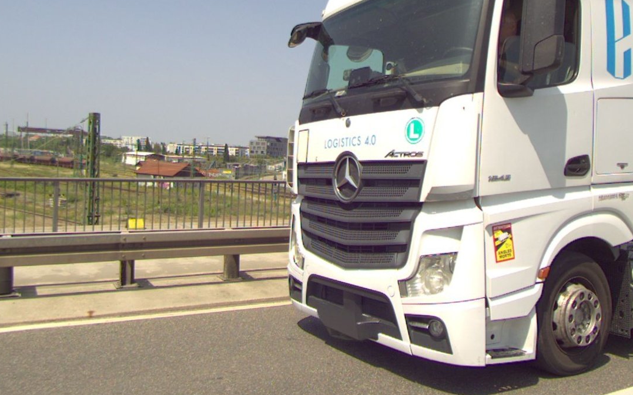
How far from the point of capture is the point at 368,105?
5.65m

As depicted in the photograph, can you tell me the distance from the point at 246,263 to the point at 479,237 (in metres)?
4.09

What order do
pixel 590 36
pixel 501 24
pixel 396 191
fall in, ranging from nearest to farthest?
pixel 590 36
pixel 396 191
pixel 501 24

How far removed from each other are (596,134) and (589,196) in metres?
0.47

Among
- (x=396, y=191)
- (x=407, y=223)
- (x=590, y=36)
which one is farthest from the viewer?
(x=396, y=191)

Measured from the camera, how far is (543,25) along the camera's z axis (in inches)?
165

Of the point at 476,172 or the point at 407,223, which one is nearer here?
the point at 476,172

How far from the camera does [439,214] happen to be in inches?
194

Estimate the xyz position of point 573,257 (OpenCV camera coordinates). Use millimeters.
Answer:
(1936, 433, 4449)

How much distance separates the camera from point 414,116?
499 centimetres

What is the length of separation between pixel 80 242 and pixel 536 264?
4.63 m

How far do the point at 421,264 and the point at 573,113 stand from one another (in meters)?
1.65

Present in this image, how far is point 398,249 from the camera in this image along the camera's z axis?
207 inches

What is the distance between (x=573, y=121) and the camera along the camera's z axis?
4441mm

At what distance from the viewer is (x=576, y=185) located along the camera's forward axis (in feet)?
14.8

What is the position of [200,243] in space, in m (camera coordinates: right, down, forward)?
(-1.40, 0.52, 6.92)

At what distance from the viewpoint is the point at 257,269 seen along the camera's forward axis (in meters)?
7.52

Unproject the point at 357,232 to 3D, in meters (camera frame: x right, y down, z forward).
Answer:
(0.40, 0.33, 5.79)

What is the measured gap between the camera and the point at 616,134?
4.69 m

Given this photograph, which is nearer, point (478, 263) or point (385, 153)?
point (478, 263)

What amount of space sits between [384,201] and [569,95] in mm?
1753

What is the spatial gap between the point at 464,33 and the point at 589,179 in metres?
2.81

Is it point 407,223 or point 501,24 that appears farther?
point 501,24
